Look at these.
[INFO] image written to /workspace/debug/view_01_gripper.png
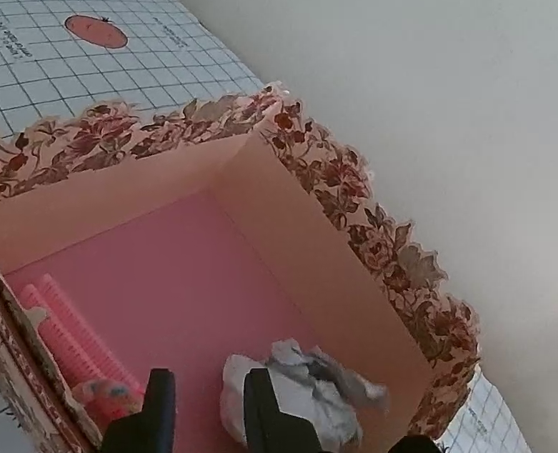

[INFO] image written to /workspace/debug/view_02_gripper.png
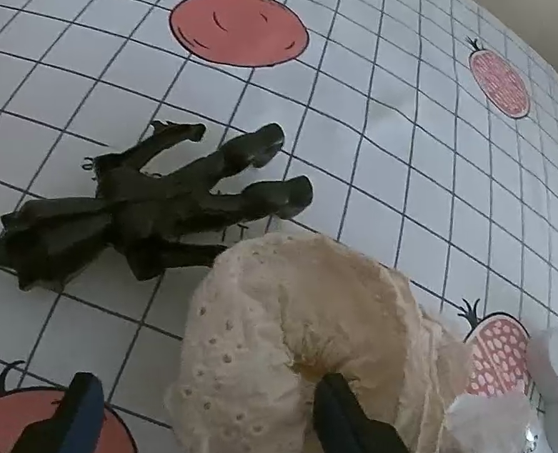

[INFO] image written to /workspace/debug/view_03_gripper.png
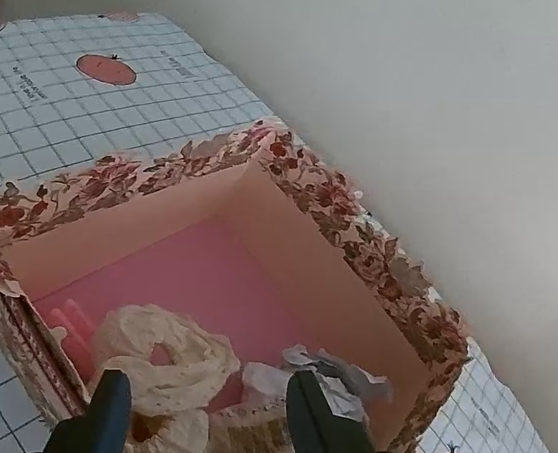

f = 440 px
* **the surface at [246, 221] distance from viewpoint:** 38.0 centimeters.
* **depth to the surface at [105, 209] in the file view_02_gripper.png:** 12.5 centimeters.
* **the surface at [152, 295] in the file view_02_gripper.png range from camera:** 14.4 centimeters.
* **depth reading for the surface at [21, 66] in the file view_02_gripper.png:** 15.8 centimeters.
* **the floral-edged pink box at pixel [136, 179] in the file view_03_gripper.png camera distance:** 24.7 centimeters.
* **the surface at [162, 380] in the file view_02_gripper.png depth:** 13.5 centimeters.
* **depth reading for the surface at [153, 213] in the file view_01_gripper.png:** 31.3 centimeters.
